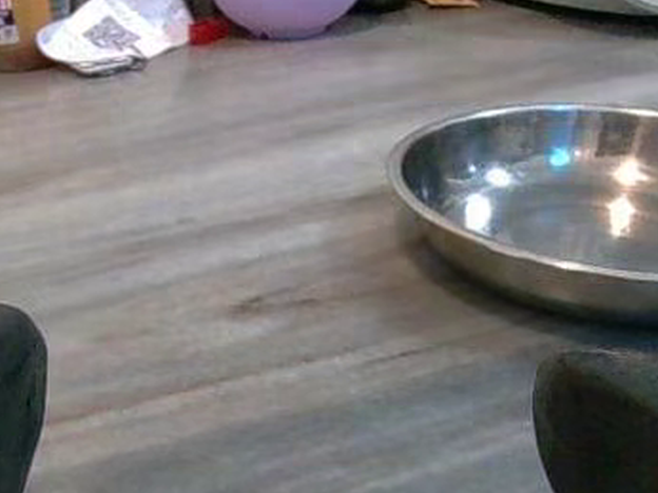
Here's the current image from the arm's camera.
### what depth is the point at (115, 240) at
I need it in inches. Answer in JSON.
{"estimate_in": 12.1}

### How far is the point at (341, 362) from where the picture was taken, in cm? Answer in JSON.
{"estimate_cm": 23.2}

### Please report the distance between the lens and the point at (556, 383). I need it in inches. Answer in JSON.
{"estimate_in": 3.9}

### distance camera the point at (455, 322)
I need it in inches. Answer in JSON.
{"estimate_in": 9.9}

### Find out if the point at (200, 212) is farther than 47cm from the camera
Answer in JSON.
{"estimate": false}

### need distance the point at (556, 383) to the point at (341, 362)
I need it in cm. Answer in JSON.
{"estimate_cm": 13.5}

